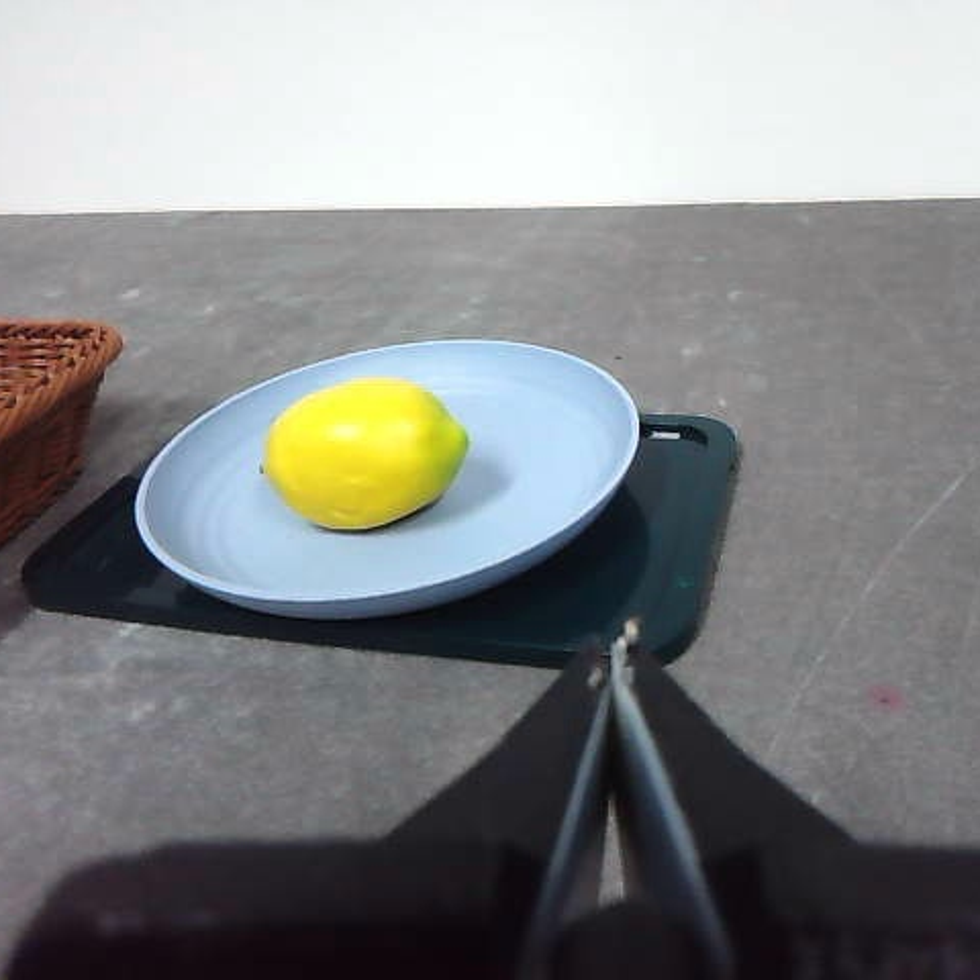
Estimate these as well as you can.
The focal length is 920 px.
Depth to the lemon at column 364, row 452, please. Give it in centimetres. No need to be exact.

34 centimetres

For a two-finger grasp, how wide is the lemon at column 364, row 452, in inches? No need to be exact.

3 inches

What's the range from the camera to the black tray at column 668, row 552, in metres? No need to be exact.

0.35 metres

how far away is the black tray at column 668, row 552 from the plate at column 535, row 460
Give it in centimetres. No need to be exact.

8 centimetres

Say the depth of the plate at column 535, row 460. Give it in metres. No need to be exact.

0.40 metres

